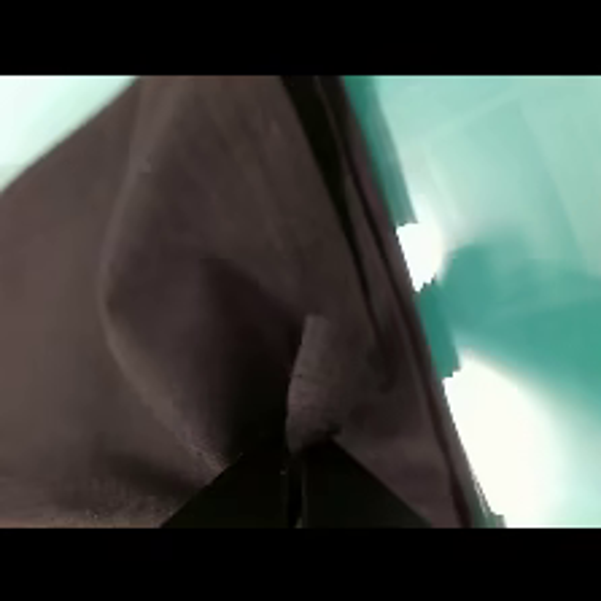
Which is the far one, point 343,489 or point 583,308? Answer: That's point 583,308.
